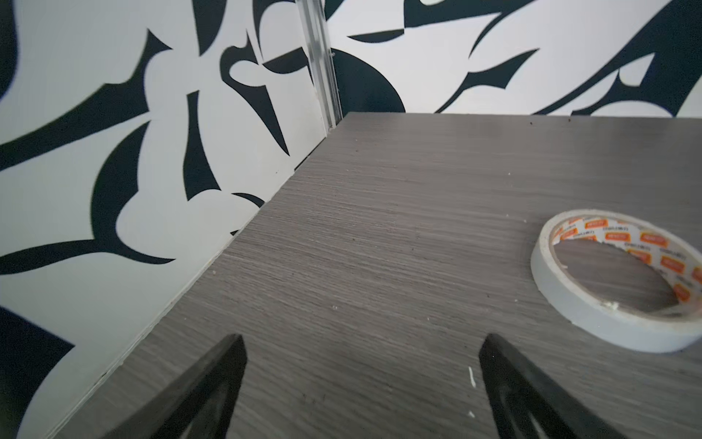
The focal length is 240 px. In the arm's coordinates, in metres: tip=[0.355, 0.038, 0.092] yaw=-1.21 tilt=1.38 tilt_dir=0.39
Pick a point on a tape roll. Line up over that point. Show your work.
Tape roll: at (603, 314)
Spot straight below the gripper: (373, 419)
Offset right in the image ≈ 0.142 m
Offset up in the image ≈ 0.035 m
Image right, in the arm's axes = (cos(yaw), sin(yaw)) = (cos(-1.21), sin(-1.21)) = (0.353, -0.936)
Image up, in the arm's axes = (-sin(yaw), cos(yaw)) = (0.936, 0.353)
Move = offset right · image right + offset up · image up = 0.142 · (0.353, -0.936) + 0.035 · (0.936, 0.353) = (0.083, -0.121) m
New position = tip + move = (0.355, 0.038) + (0.083, -0.121) = (0.438, -0.083) m
Length of the move = √(0.083² + (-0.121)²) = 0.147 m
Lined up to begin with (within 0.02 m)? 0.147 ≥ 0.02, so no
